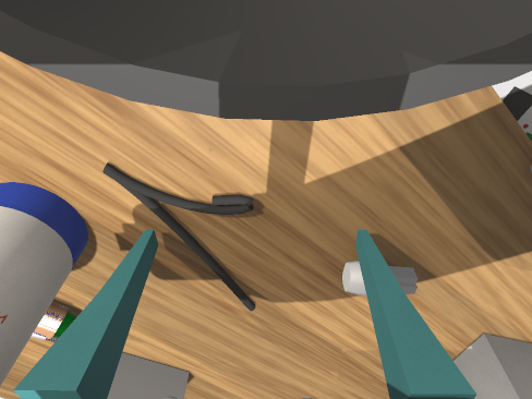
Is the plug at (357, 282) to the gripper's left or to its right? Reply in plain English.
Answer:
The plug at (357, 282)? right.
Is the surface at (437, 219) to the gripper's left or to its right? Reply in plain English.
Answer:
The surface at (437, 219)? right.
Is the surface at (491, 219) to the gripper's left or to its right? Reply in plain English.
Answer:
The surface at (491, 219)? right.
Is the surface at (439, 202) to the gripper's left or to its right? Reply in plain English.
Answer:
The surface at (439, 202)? right.
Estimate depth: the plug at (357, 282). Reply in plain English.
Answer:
Close to 158 millimeters.
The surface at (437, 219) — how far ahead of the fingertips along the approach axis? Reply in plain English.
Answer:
That'd be 5 millimeters.
